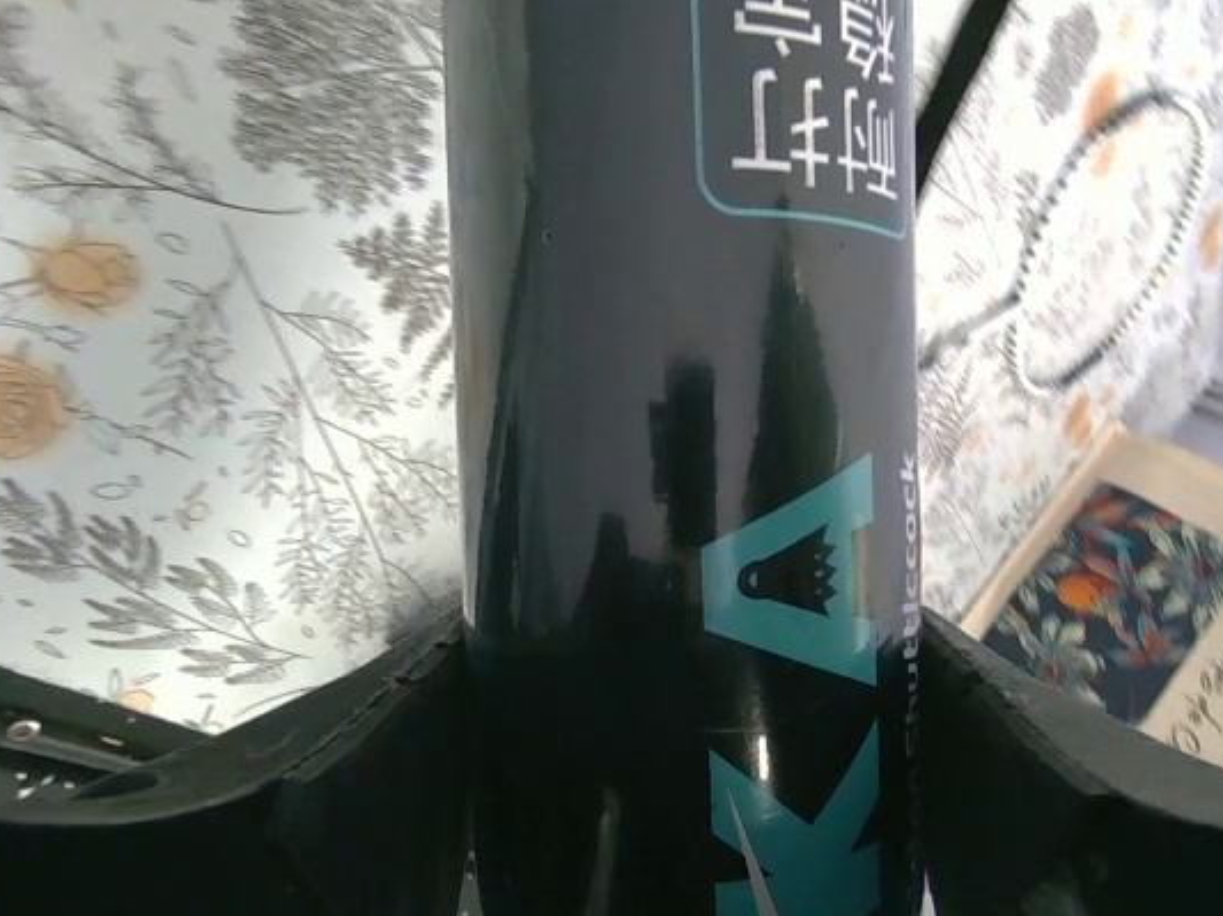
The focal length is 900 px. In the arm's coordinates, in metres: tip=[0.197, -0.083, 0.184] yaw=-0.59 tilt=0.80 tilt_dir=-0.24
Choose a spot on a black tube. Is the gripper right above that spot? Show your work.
Black tube: at (687, 292)
Spot straight below the gripper: (275, 309)
Error right in the image ≈ -0.013 m, ignoring height (the point only appears right of the landing spot because of the viewpoint)
Error up in the image ≈ 0.065 m
Image right, in the arm's axes = (cos(yaw), sin(yaw)) = (cos(-0.59), sin(-0.59)) = (0.831, -0.556)
Image up, in the arm's axes = (-sin(yaw), cos(yaw)) = (0.556, 0.831)
Move = error right × image right + error up × image up = -0.013 × (0.831, -0.556) + 0.065 × (0.556, 0.831) = (0.025, 0.061) m
Goal = tip + move = (0.197, -0.083) + (0.025, 0.061) = (0.222, -0.022) m
Distance to move = √(0.025² + 0.061²) = 0.066 m
Lined up (within 0.02 m)? 0.066 ≥ 0.02, so no
